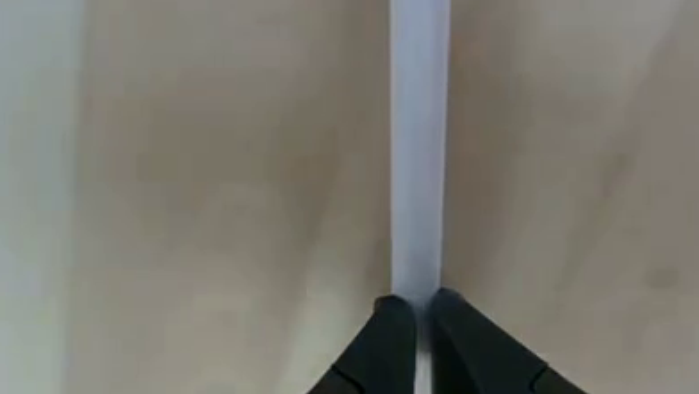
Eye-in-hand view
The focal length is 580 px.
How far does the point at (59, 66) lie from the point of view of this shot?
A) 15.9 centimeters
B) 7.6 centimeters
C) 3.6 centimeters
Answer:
B
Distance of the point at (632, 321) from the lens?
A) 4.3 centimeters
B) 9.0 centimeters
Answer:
B
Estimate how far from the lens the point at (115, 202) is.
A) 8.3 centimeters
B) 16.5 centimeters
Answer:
A
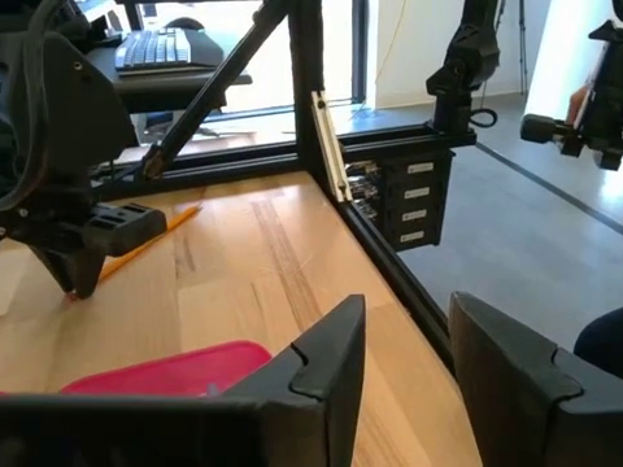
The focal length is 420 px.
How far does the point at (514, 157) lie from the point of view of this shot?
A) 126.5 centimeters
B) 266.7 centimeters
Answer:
B
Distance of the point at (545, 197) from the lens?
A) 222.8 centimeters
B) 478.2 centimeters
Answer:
A
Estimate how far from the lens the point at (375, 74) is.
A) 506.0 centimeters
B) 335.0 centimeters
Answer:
B
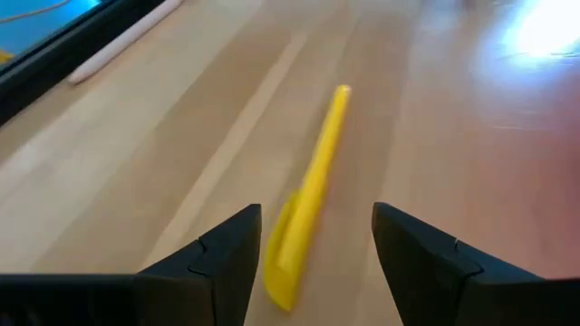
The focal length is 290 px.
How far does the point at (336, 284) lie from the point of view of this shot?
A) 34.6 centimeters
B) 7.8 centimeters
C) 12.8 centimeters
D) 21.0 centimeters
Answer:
C
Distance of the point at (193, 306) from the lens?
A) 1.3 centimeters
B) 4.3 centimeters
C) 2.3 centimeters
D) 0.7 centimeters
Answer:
B
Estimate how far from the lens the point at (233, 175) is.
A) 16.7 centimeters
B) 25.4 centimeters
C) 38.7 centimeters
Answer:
A
